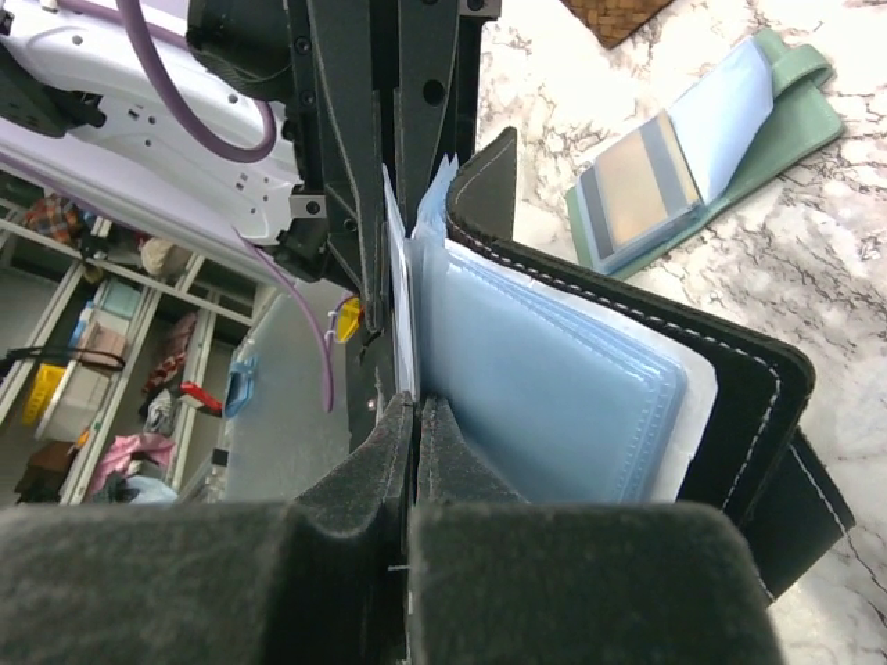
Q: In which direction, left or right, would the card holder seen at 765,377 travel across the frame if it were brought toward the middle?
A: left
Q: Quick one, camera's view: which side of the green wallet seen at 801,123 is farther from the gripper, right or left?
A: right
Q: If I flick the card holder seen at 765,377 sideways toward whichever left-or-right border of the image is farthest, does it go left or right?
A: left
